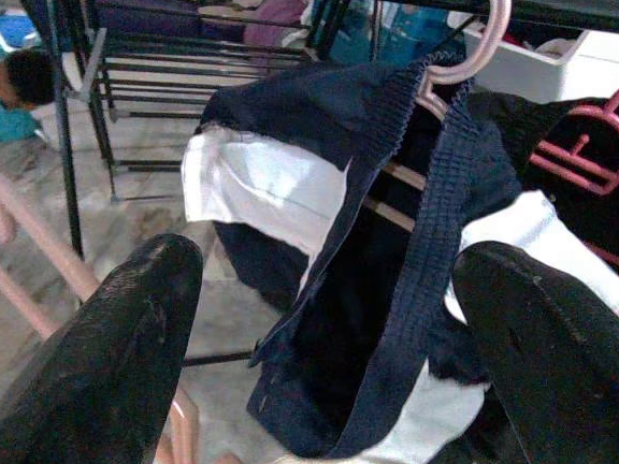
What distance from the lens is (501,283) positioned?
0.277 ft

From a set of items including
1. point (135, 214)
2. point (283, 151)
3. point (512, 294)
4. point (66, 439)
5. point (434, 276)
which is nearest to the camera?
point (66, 439)

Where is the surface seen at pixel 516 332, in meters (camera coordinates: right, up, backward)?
(0.038, -0.018, -0.080)

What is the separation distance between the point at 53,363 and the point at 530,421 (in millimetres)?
76

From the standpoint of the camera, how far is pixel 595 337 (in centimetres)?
6.4

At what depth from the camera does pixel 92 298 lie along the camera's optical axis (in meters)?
0.071

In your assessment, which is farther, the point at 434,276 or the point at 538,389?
the point at 434,276

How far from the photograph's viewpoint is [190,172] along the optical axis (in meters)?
0.408

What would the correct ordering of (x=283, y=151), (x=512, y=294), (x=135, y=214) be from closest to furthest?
1. (x=512, y=294)
2. (x=283, y=151)
3. (x=135, y=214)

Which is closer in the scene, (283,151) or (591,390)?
(591,390)

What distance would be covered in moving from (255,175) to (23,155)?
2.876 ft

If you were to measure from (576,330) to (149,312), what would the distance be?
6.5 centimetres

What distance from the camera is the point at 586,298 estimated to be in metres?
0.071

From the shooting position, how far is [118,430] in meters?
0.063

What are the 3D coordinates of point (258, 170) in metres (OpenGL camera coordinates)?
(-0.044, 0.053, -0.380)

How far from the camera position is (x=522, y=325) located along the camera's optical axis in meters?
0.078

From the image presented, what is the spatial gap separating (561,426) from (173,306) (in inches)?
2.63

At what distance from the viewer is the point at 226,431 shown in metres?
0.710

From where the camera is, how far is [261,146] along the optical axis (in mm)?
374

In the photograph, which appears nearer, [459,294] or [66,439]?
[66,439]

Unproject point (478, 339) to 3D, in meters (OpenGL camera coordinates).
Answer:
(0.036, -0.023, -0.094)

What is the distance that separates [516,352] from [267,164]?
0.314 meters
